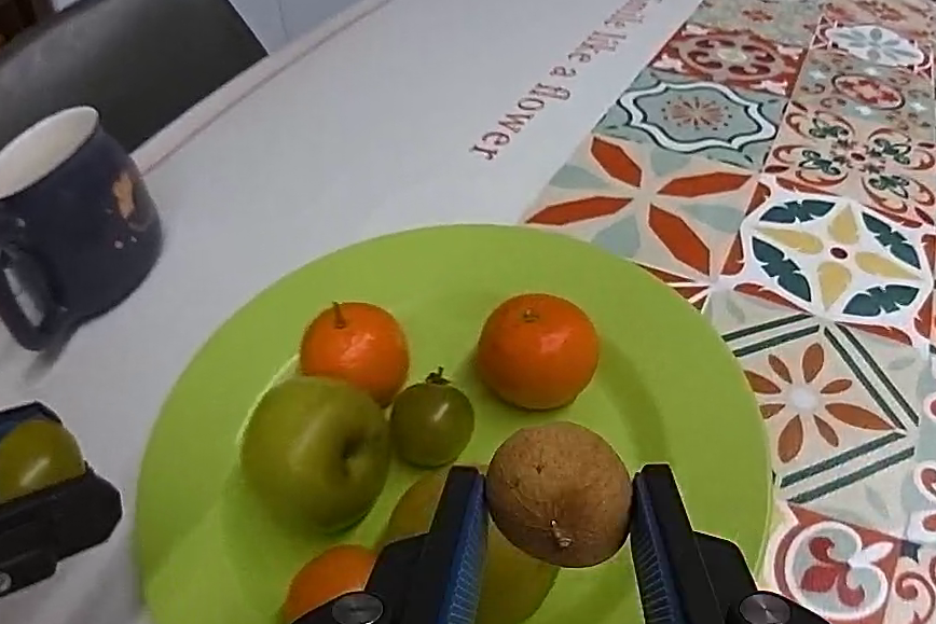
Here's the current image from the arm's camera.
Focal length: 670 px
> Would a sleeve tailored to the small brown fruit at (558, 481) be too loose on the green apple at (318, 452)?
no
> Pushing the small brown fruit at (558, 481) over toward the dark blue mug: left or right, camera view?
left
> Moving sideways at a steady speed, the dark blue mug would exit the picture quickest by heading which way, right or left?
left
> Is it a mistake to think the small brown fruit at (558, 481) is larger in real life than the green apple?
yes
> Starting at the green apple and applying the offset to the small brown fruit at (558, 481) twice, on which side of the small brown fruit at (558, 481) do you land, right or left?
right
